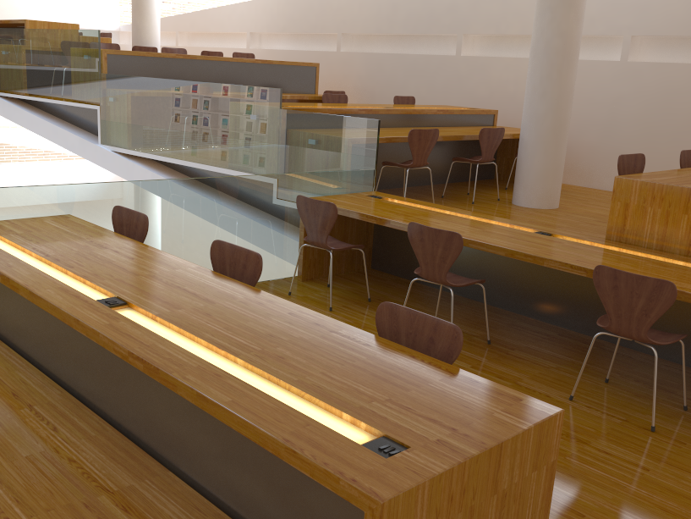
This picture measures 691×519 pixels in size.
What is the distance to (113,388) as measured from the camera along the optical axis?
2.50 meters

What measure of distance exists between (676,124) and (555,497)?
19.8ft

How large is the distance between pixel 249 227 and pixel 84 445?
9.60 feet

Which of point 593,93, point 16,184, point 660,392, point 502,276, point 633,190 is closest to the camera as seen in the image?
point 660,392

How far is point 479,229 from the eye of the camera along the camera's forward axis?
4.61 m

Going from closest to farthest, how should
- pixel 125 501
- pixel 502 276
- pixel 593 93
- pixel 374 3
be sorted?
pixel 125 501
pixel 502 276
pixel 593 93
pixel 374 3

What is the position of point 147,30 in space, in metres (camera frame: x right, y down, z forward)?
(-3.02, -3.50, 11.44)

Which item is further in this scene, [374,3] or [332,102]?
[374,3]

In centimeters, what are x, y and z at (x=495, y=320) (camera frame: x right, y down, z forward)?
(96, 39, 483)

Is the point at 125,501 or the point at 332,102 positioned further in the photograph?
the point at 332,102

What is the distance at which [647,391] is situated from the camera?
385 centimetres

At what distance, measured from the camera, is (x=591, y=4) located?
27.0 ft

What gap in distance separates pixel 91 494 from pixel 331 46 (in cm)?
1014

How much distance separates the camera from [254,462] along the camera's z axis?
1958mm

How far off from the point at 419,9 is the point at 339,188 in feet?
17.0

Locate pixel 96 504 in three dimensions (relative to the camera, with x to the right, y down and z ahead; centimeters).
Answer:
(-69, 68, 206)

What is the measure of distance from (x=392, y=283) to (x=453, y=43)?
5.35 metres

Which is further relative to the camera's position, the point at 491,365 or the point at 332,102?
the point at 332,102

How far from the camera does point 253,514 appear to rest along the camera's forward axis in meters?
1.99

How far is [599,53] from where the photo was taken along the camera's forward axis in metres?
8.46

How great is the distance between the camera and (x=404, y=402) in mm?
2104

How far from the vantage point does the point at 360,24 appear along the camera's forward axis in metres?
10.7

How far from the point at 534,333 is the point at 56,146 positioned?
1314 centimetres
